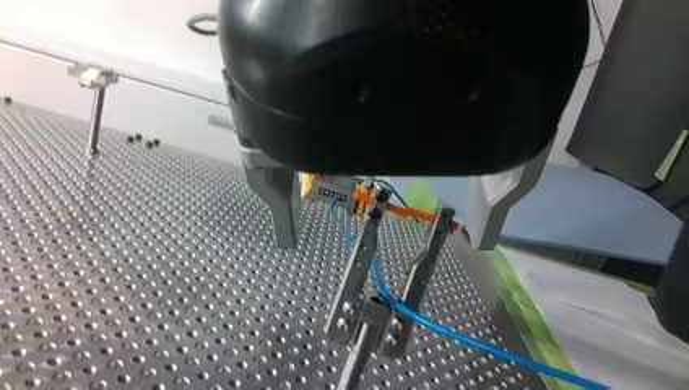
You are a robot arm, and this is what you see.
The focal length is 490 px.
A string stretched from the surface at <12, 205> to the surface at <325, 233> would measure 0.326 m.
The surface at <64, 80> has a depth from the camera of 1.135 m.
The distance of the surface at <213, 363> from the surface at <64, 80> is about 1.070 m.
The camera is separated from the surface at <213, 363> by 0.319 m.
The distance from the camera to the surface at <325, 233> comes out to 0.620 m.
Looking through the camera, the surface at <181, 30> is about 1.159 m away.
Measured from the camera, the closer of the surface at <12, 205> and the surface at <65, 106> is the surface at <12, 205>.
